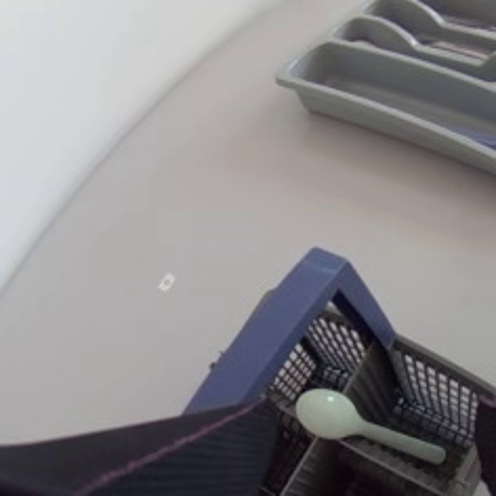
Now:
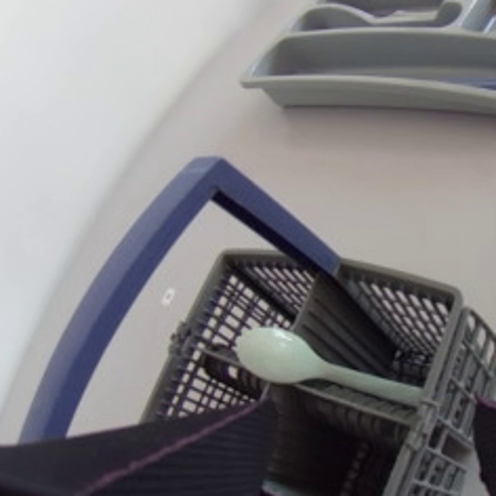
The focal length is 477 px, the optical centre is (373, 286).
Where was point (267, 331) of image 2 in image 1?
[323, 392]
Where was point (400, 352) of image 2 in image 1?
[406, 401]
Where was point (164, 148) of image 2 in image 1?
[176, 117]
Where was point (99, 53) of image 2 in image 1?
[130, 3]
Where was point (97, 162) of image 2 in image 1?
[103, 116]
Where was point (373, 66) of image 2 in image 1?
[409, 96]
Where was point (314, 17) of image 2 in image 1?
[358, 26]
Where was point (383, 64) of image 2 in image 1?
[421, 97]
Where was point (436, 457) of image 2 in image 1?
out of view
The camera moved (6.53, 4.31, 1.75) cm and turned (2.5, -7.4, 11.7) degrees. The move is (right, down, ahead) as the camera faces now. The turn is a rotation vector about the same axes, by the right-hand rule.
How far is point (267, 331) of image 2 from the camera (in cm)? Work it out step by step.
Match in image 1: (323, 392)
Lens distortion: small
Corrected for the turn = (323, 392) rotated by (-2.5, 7.4, -11.7) degrees = (409, 415)
Disparity in x = 409 − 267 = 142 px
Pixels from centre = 409 − 373 = 36 px
Depth = (focal length × move right − pixels from centre × move ahead) ÷ disparity = (477 × 6.53 − 36 × 1.75) ÷ 142 = (3114.81 − 63) ÷ 142 = 3051.81 ÷ 142 = 21.5 cm
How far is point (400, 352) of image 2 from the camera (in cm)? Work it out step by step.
Match in image 1: (406, 401)
Lens distortion: small
Corrected for the turn = (406, 401) rotated by (-2.5, 7.4, -11.7) degrees = (495, 410)
Disparity in x = 495 − 400 = 95 px
Pixels from centre = 495 − 373 = 122 px
Depth = (focal length × move right − pixels from centre × move ahead) ÷ disparity = (477 × 6.53 − 122 × 1.75) ÷ 95 = (3114.81 − 213.5) ÷ 95 = 2901.31 ÷ 95 = 30.5 cm
